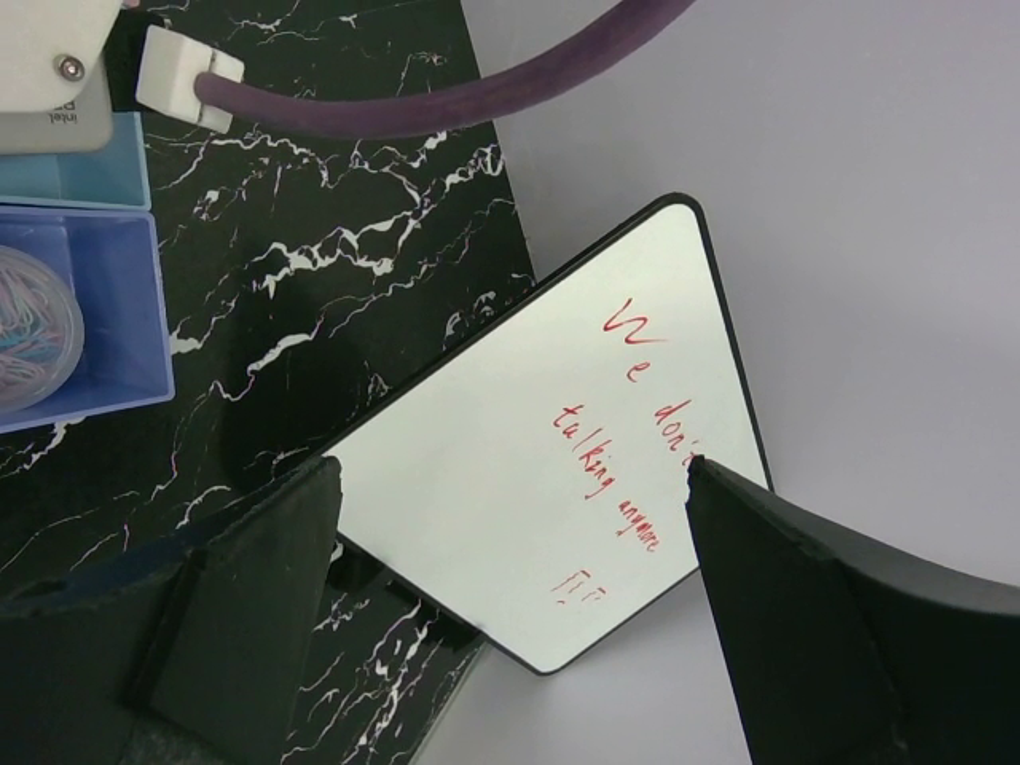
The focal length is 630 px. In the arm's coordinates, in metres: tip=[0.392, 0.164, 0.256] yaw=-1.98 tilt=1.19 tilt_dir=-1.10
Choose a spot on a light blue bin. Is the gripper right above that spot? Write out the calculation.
Light blue bin: at (104, 254)
Spot straight below the gripper: (56, 414)
Offset right in the picture ≈ 0.002 m
Offset up in the picture ≈ 0.068 m
Picture right, in the arm's axes = (cos(yaw), sin(yaw)) = (cos(-1.98), sin(-1.98)) = (-0.398, -0.917)
Picture up, in the arm's axes = (-sin(yaw), cos(yaw)) = (0.917, -0.398)
Move = offset right × picture right + offset up × picture up = 0.002 × (-0.398, -0.917) + 0.068 × (0.917, -0.398) = (0.062, -0.029) m
New position = tip + move = (0.392, 0.164) + (0.062, -0.029) = (0.454, 0.135) m
Distance to move = √(0.062² + (-0.029)²) = 0.068 m
Lined up (within 0.02 m)? 0.068 ≥ 0.02, so no
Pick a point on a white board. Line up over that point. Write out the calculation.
White board: at (515, 485)
Spot straight below the gripper: (56, 414)
Offset right in the picture ≈ 0.243 m
Offset up in the picture ≈ -0.070 m
Picture right, in the arm's axes = (cos(yaw), sin(yaw)) = (cos(-1.98), sin(-1.98)) = (-0.398, -0.917)
Picture up, in the arm's axes = (-sin(yaw), cos(yaw)) = (0.917, -0.398)
Move = offset right × picture right + offset up × picture up = 0.243 × (-0.398, -0.917) + (-0.070) × (0.917, -0.398) = (-0.161, -0.195) m
New position = tip + move = (0.392, 0.164) + (-0.161, -0.195) = (0.231, -0.031) m
Distance to move = √((-0.161)² + (-0.195)²) = 0.253 m
Lined up before moving (within 0.02 m)? 0.253 ≥ 0.02, so no
